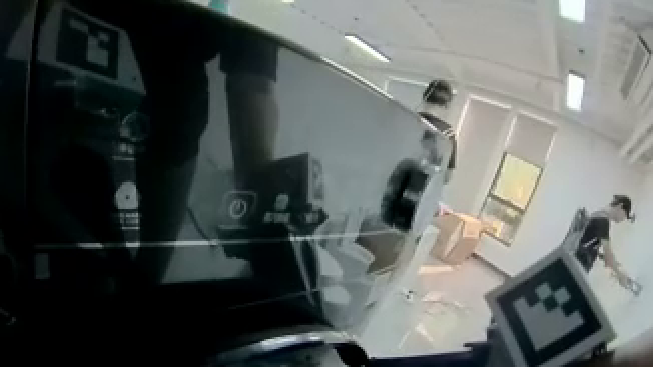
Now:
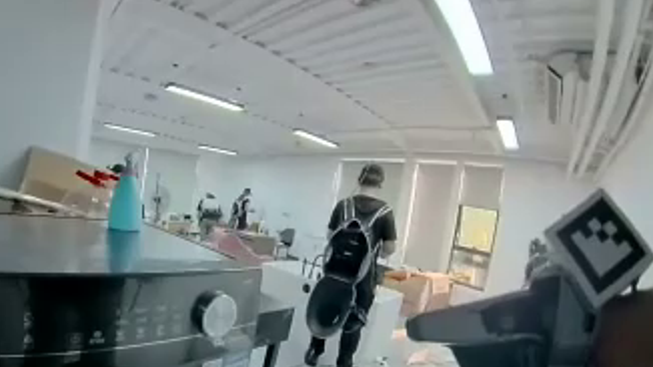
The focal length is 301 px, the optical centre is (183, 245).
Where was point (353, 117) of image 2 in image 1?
[413, 32]
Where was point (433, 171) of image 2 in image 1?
[484, 110]
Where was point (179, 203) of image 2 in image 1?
hidden
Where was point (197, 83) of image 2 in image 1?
out of view
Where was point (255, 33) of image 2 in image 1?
out of view
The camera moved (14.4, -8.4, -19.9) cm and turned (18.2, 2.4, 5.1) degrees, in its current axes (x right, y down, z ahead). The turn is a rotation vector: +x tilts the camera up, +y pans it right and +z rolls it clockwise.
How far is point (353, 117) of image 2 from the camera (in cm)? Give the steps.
Match in image 1: (413, 32)
Lens distortion: too large to triangulate
Estimated depth ≈ 427.1 cm
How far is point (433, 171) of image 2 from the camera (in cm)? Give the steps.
Match in image 1: (484, 110)
Lens distortion: too large to triangulate
Estimated depth ≈ 454.9 cm
